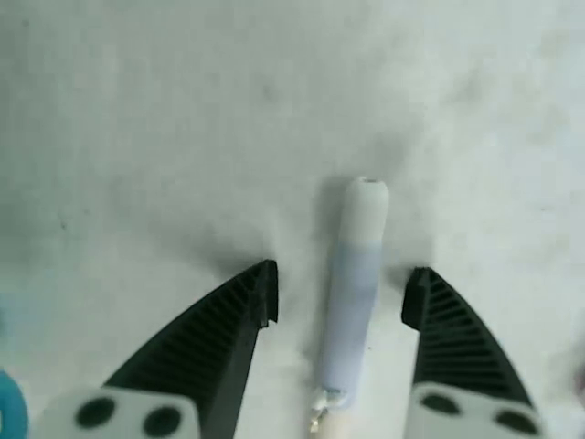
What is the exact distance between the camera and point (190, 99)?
0.116 meters

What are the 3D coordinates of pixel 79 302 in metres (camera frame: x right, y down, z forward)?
(-0.075, 0.028, 0.140)

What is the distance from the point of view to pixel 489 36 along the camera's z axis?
0.364 ft

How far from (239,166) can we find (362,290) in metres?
0.054

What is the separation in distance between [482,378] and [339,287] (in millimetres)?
55

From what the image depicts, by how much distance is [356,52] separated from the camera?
0.111 m

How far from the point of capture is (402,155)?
0.122 metres

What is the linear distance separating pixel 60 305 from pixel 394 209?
11.6 centimetres

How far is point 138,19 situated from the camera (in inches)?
4.26

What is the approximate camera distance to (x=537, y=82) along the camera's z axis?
0.115m

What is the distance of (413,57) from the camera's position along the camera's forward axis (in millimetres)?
113

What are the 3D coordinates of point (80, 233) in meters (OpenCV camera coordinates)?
(-0.069, 0.004, 0.131)

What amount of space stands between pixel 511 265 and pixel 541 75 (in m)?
0.059

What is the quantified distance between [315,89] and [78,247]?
0.090 m

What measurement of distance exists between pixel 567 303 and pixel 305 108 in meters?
0.110

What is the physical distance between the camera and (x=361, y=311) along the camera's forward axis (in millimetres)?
134

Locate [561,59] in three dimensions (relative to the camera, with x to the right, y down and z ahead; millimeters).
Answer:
(72, -44, 113)

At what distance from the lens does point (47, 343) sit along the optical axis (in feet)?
0.479
